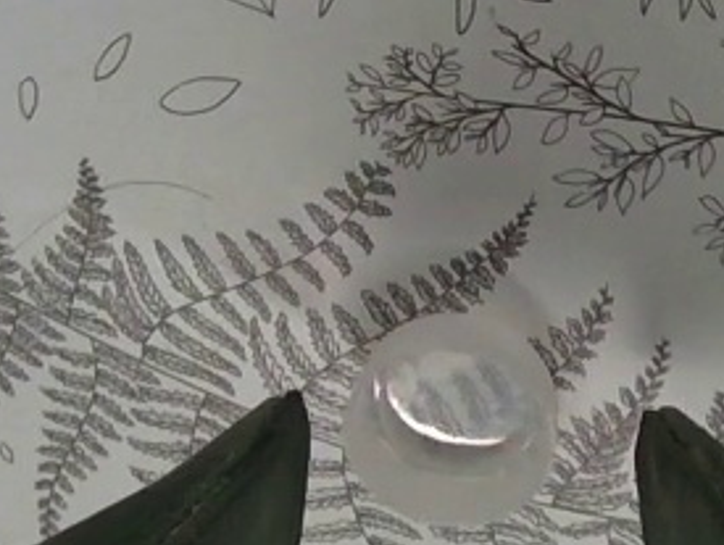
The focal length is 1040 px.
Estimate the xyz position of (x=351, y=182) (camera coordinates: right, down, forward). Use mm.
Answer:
(-1, -13, 156)

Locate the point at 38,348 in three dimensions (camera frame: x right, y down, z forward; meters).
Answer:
(-0.053, 0.013, 0.180)

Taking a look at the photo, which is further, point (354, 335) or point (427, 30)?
point (354, 335)

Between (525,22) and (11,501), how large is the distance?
0.13 meters

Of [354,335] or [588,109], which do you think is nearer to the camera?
[588,109]

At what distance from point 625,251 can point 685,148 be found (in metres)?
0.02

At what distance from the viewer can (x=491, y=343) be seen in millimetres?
162

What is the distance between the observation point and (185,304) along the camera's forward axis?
0.559 feet

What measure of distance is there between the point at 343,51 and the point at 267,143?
18mm

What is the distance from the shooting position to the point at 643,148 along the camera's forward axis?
14.5cm

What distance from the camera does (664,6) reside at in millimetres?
137

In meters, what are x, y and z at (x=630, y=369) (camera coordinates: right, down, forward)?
(0.042, 0.015, 0.159)

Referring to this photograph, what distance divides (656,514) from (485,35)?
6.8cm

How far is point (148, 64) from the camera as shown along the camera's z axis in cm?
15.5

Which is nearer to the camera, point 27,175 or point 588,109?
point 588,109

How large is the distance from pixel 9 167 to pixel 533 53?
0.271 feet

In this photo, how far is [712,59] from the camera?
13.8cm

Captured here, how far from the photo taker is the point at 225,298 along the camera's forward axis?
0.17m

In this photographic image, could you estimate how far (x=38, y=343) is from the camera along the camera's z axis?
179 mm

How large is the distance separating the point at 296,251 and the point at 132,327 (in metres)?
0.03

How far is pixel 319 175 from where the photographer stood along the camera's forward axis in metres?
0.16
